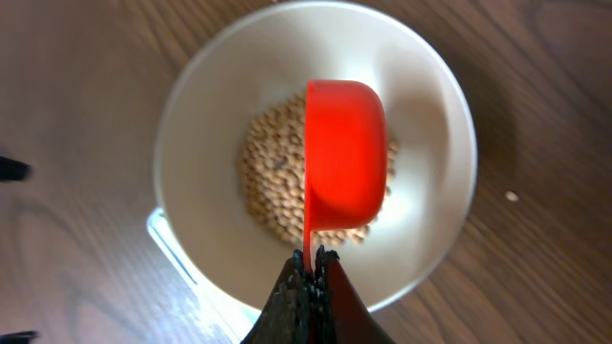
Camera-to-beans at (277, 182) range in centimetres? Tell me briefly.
21.7cm or so.

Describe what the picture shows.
A dark gripper holds a red scoop over a white bowl with small tan pieces in it, on a brown surface with a pale strip beside the bowl.

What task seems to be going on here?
The gripper seems to be using a held tool to scoop up the contents of a container.

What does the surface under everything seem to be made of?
It looks like brown wood, or something with a wood-like finish.

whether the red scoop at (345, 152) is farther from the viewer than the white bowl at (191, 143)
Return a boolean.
false

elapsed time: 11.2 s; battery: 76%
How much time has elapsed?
11.2 seconds have elapsed.

